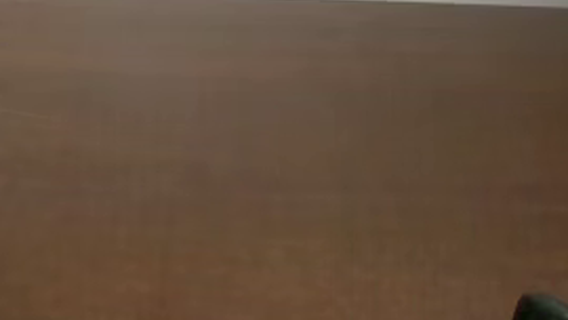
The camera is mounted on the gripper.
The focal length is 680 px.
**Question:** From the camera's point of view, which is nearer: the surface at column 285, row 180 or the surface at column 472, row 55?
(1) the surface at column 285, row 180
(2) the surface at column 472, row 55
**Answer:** (1)

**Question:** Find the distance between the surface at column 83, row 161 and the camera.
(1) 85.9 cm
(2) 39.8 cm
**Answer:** (2)

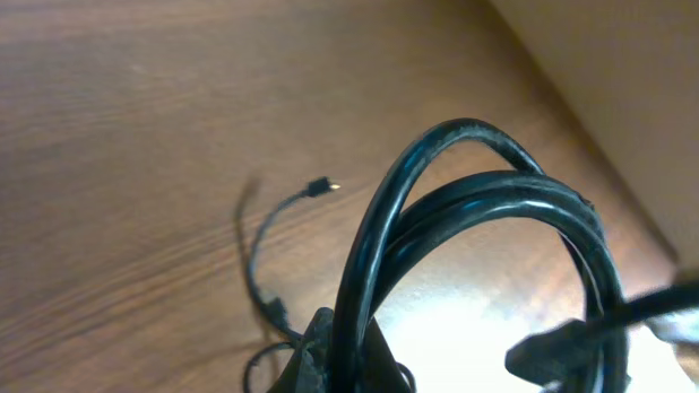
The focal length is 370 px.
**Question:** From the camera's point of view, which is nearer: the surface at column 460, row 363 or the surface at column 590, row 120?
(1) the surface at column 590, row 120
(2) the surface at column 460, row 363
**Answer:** (2)

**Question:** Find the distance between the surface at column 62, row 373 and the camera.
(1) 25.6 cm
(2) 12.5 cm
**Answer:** (1)

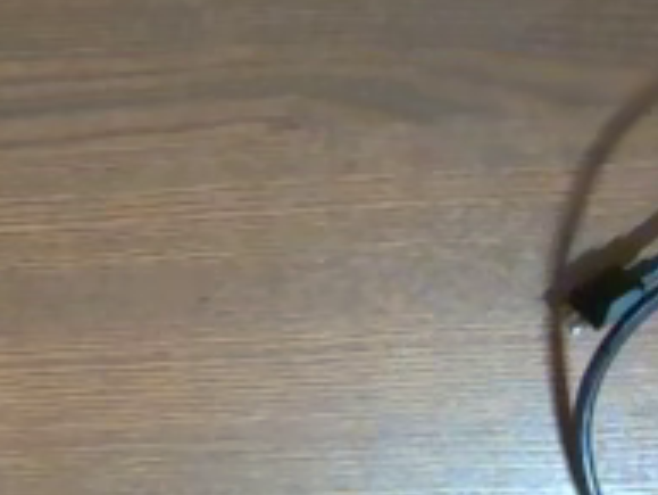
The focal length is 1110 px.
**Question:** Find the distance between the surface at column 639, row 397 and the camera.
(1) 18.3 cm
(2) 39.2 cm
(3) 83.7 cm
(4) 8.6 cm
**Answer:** (2)

